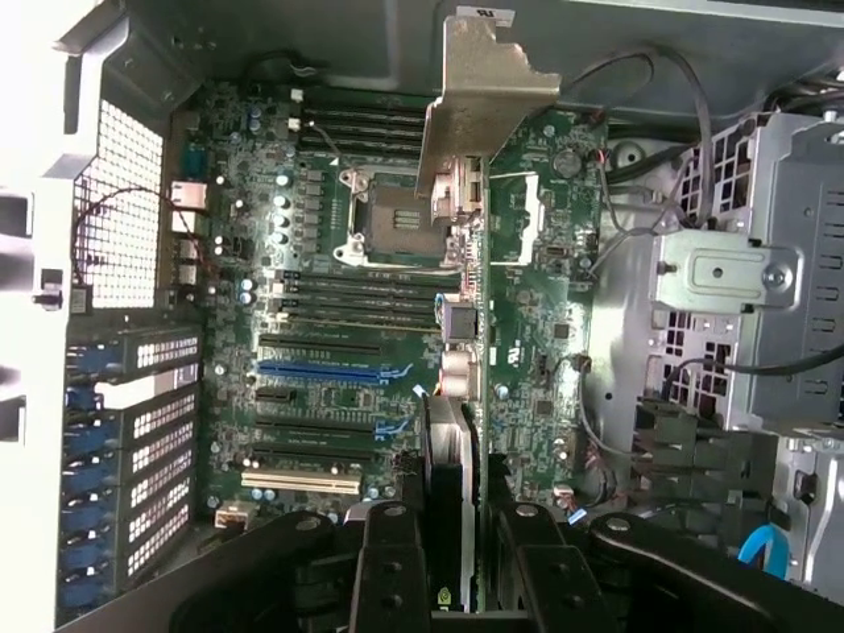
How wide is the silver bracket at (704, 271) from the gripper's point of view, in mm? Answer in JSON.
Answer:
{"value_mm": 48}
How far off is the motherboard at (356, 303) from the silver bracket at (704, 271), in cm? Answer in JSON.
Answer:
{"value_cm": 23.0}
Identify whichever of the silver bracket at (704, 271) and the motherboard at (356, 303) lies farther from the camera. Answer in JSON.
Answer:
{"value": "motherboard"}
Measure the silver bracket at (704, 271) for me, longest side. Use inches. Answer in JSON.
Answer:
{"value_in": 3.6}
